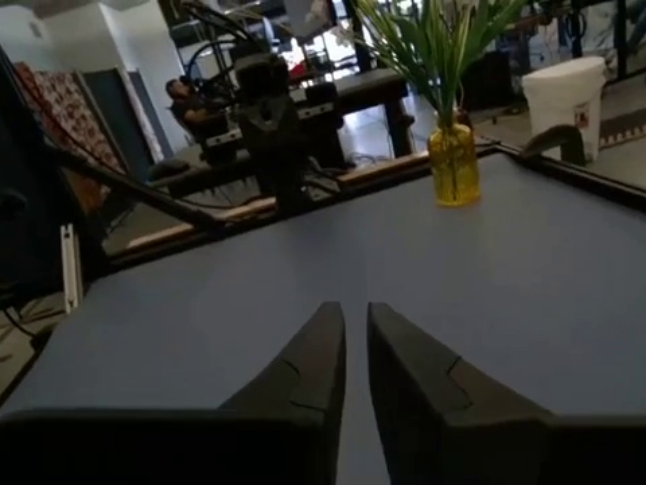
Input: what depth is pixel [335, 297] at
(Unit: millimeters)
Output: Pixel [335, 297] sits about 478 mm away.
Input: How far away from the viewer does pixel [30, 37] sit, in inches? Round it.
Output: Its depth is about 184 in.
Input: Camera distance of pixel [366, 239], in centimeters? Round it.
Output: 59 cm or so.
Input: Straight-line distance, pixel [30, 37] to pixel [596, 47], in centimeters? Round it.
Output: About 582 cm.
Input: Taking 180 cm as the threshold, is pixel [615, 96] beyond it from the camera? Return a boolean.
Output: true
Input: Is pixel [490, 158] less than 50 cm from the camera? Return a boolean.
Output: false
